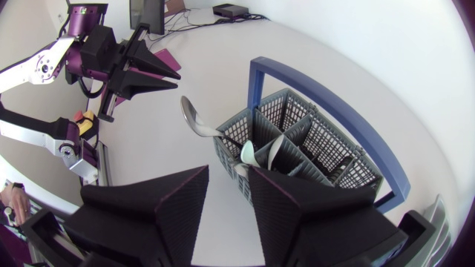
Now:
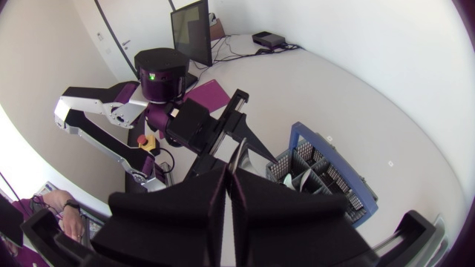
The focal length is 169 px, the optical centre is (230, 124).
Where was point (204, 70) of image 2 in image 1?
[156, 41]
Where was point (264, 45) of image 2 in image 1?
[225, 16]
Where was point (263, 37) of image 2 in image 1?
[224, 8]
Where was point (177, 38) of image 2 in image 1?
[133, 11]
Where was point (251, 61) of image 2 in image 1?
[208, 31]
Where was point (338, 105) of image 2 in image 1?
[309, 71]
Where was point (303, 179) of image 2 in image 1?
[273, 152]
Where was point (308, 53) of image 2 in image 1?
[273, 23]
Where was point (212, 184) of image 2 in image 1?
on the gripper
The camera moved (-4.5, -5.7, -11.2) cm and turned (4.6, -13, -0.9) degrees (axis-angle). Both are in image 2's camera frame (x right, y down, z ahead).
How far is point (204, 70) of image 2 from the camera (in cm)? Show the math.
Same point in image 1: (156, 41)
Lens distortion: too large to triangulate
Depth by eye ~ 100.9 cm
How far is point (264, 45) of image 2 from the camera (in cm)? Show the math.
Same point in image 1: (225, 16)
Lens distortion: too large to triangulate
Depth by eye ~ 101.2 cm
